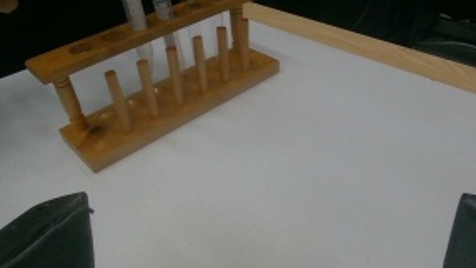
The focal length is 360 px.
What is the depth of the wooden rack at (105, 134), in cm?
36.4
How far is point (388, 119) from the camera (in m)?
0.346
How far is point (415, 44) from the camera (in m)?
1.572
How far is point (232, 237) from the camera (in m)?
0.260
